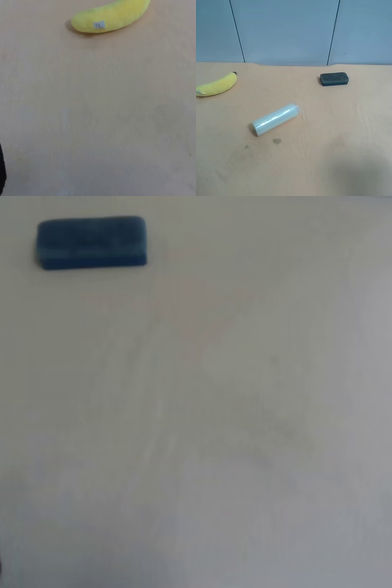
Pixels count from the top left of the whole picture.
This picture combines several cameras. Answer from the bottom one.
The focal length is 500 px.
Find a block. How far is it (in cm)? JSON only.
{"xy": [93, 242], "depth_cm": 51.2}
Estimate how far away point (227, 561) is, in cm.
36.0
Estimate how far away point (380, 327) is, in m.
0.499
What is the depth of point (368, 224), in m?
0.591
